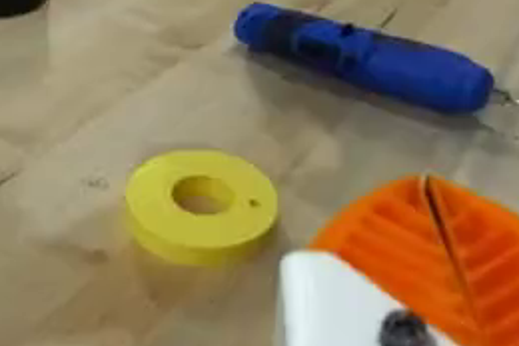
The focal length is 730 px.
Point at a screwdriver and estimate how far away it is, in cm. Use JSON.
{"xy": [406, 69], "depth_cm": 54.5}
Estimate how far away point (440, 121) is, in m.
0.556
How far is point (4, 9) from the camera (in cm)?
59.6
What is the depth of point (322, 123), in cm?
53.2
